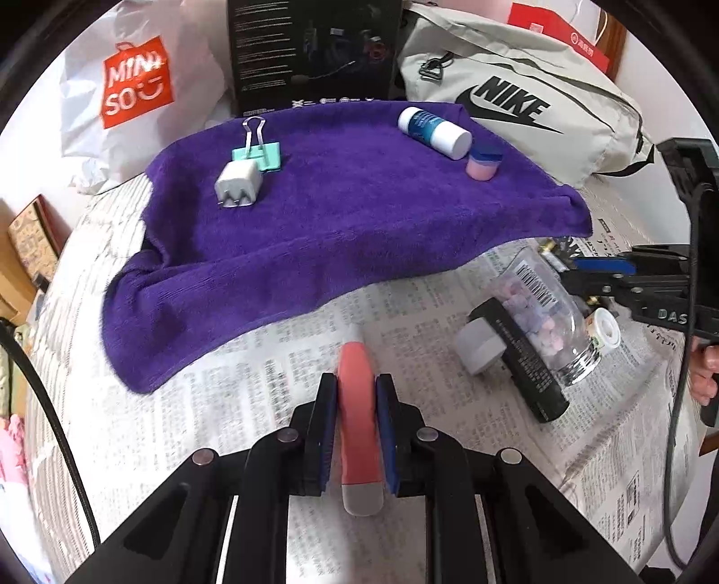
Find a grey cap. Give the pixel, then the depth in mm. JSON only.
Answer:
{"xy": [362, 500], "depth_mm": 91}

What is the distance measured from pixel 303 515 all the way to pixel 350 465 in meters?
0.033

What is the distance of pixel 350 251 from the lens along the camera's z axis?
13.0 cm

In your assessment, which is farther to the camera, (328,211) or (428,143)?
(428,143)

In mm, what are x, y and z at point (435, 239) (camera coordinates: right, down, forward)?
(44, -40, 143)

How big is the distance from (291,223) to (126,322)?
119 mm

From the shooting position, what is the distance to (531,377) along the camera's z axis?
0.394ft

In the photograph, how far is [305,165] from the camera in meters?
0.211

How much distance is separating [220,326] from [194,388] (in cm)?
3.6

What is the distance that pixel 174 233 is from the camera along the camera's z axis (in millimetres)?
145

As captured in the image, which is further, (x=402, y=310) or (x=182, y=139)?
(x=182, y=139)

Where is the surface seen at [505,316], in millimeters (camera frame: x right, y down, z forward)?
(83, 3, 137)

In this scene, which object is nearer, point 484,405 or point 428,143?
point 484,405

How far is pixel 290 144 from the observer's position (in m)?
0.232

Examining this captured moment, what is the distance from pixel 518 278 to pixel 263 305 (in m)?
0.138

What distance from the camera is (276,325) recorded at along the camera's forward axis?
140 mm

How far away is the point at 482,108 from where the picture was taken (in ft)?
0.819

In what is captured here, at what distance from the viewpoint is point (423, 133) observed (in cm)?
23.1
